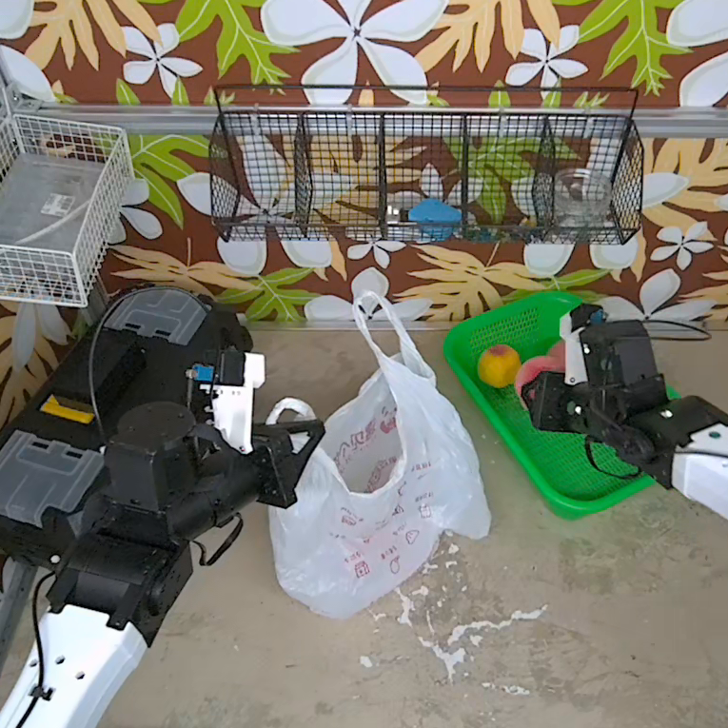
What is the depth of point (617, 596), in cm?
92.9
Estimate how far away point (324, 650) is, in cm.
87.8
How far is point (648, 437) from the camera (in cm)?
62.9
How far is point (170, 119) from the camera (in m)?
0.95
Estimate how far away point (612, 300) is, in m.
1.23
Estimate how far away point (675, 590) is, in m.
0.93
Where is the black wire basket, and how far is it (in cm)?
(343, 164), 98.7 cm
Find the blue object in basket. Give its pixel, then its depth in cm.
(435, 219), 96.6 cm
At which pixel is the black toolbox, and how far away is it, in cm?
(156, 341), 96.9 cm
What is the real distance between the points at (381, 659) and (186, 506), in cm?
40.5
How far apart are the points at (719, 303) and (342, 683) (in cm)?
90.6
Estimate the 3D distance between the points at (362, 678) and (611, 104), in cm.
81.8
